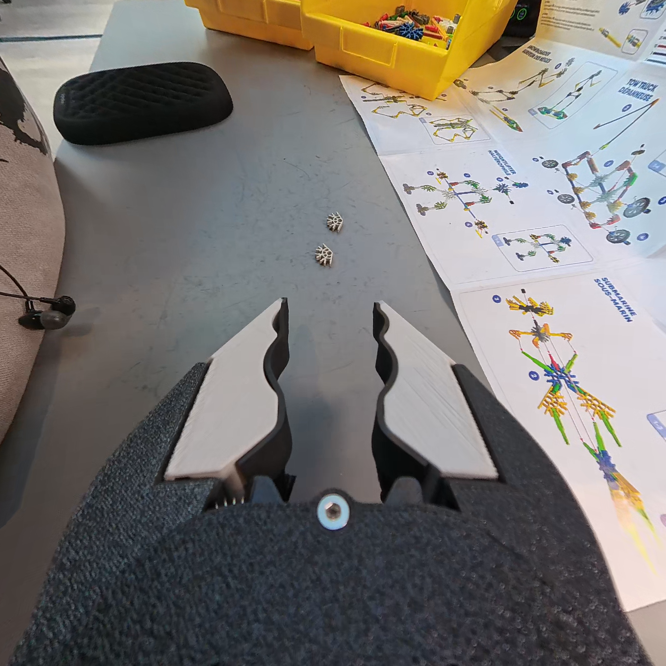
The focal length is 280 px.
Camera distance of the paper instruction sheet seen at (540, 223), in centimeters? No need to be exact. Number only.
26
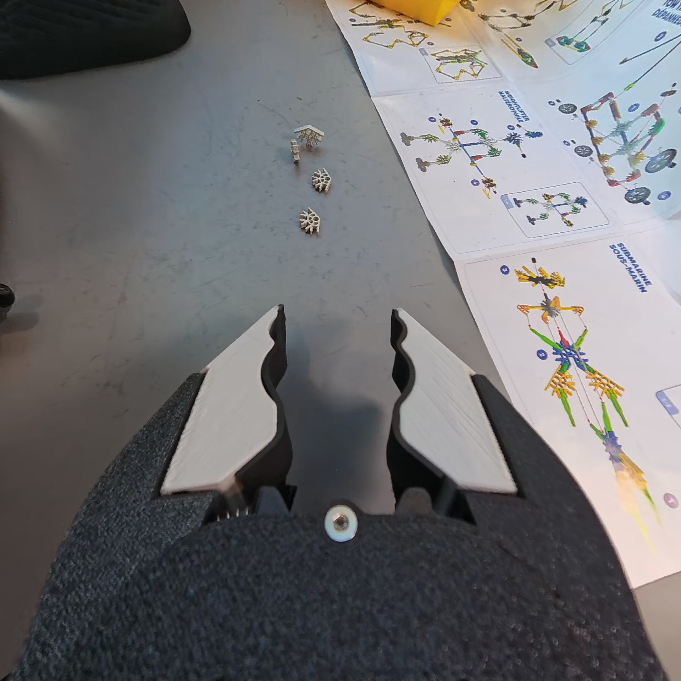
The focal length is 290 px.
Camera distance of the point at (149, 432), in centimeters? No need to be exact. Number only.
7
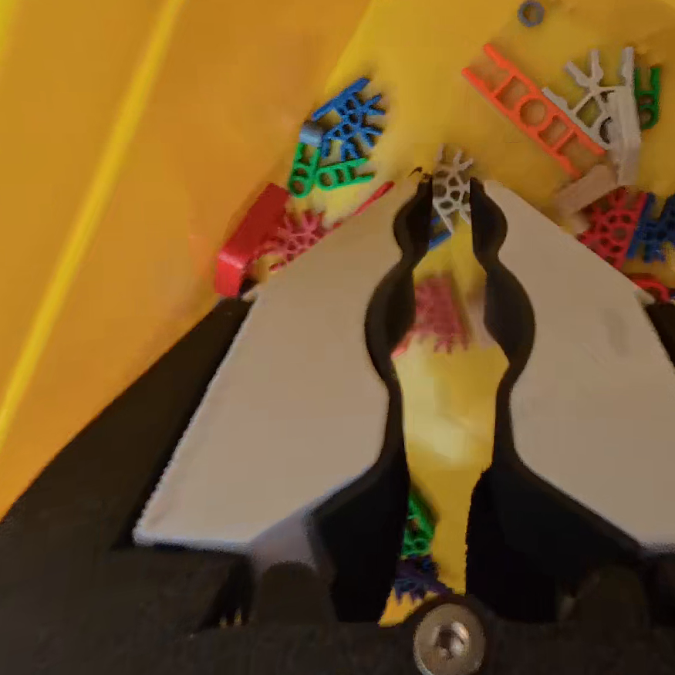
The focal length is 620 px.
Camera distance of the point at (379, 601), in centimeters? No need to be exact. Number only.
21
